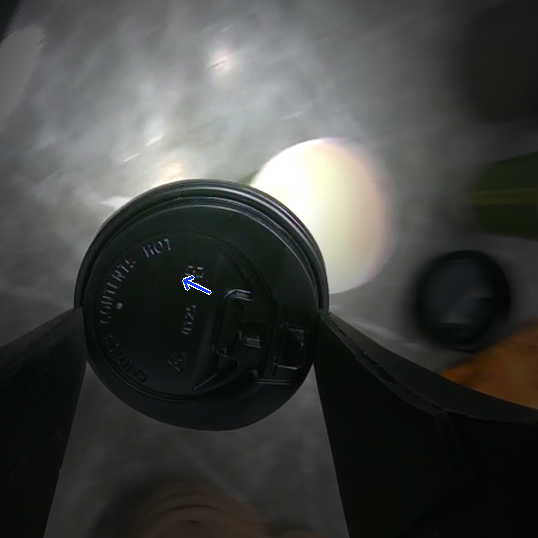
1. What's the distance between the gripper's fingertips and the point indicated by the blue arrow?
1.6 centimeters.
